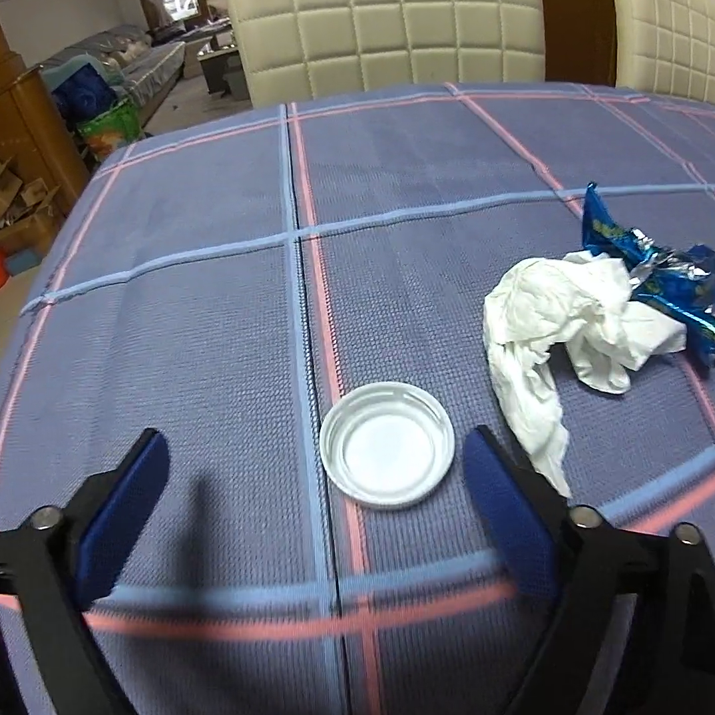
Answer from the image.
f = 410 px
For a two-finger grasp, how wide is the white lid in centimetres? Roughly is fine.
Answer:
4 cm
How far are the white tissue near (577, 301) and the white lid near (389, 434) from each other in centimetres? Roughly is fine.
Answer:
7 cm
